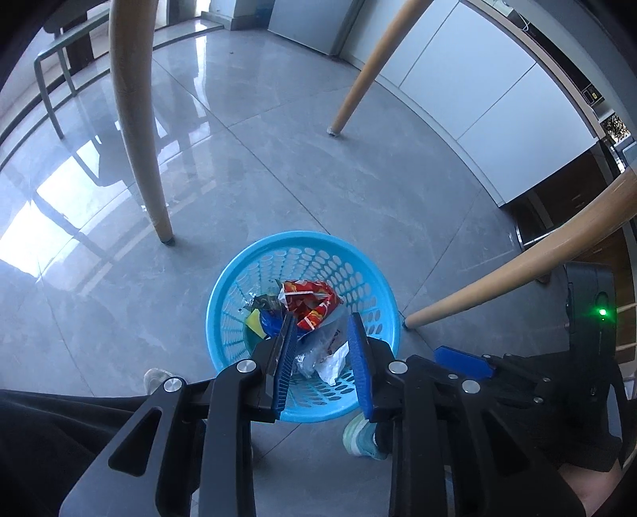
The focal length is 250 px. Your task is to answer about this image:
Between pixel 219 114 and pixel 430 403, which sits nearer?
pixel 430 403

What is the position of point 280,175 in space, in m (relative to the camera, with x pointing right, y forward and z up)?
(-0.115, 0.648, 0.244)

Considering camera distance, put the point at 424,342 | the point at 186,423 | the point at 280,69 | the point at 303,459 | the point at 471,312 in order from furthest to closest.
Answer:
the point at 280,69, the point at 471,312, the point at 424,342, the point at 303,459, the point at 186,423

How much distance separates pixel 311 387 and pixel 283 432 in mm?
206

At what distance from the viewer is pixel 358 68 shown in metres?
0.98

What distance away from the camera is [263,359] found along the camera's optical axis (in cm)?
8.6

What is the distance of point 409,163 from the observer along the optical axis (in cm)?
82.3

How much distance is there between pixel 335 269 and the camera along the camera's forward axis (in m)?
0.40

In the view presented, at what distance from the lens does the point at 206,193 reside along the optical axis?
57.1cm

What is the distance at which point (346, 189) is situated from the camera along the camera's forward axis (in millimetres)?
696

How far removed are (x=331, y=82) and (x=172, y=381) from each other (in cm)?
117.1

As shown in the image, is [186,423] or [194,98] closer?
[186,423]

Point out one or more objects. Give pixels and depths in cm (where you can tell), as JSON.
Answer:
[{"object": "green light", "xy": [602, 312]}, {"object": "blue basket", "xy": [223, 302], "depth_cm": 29.8}]

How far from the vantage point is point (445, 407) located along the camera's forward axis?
59 millimetres

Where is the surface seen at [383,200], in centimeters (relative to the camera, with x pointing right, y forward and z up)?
(19.2, 72.4, 19.2)

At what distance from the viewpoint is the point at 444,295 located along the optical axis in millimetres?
687

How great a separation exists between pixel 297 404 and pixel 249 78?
1088 mm

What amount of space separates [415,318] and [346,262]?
296 mm
